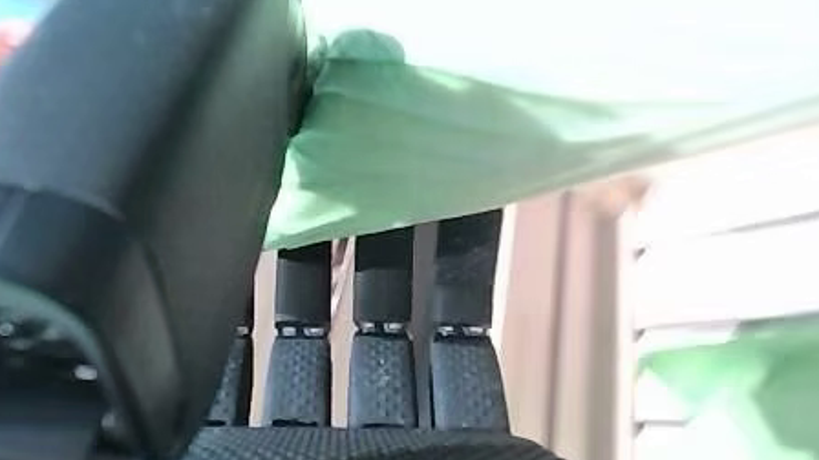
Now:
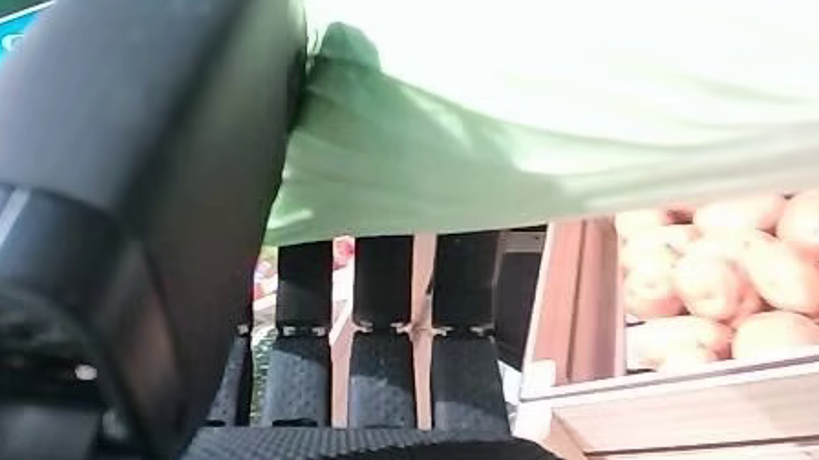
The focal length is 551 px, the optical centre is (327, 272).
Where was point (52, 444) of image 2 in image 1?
on the gripper
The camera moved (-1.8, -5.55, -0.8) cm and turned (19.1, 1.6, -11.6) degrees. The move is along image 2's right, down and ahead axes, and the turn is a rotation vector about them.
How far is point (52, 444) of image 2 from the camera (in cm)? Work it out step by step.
Match in image 1: it moves with the camera, so can't triangulate
Depth by eye: about 5.1 cm
